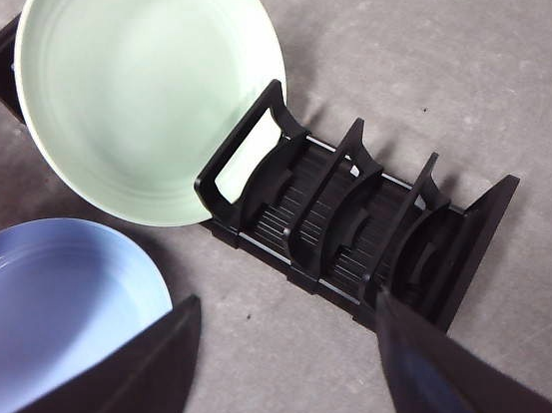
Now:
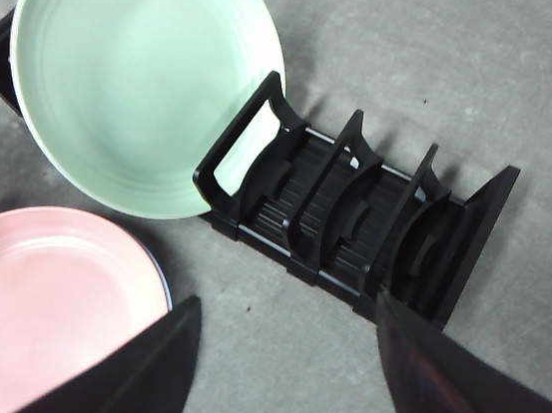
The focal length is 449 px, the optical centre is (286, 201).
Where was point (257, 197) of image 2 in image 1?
[257, 204]
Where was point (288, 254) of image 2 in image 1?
[289, 262]
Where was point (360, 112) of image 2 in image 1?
[361, 120]
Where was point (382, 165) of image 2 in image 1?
[382, 173]
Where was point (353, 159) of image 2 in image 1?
[354, 167]
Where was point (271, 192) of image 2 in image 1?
[271, 199]
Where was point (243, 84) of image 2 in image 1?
[244, 92]
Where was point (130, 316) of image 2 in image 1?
[130, 324]
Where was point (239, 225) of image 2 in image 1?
[239, 233]
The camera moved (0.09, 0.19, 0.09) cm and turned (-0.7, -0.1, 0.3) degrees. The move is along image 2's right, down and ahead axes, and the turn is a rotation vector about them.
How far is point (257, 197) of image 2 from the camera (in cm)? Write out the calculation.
In image 1: (257, 204)
Lens distortion: small
Corrected for the turn = (257, 204) rotated by (0.7, 0.1, -0.3) degrees = (258, 199)
Disparity in y = 199 − 197 = 2 px, too small to triangulate
Estimated depth ≈ 35.6 cm
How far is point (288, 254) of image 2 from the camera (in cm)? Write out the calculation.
In image 1: (289, 262)
Lens distortion: small
Corrected for the turn = (289, 262) rotated by (0.7, 0.1, -0.3) degrees = (290, 256)
Disparity in x = 290 − 288 = 2 px, too small to triangulate
Estimated depth ≈ 33.2 cm
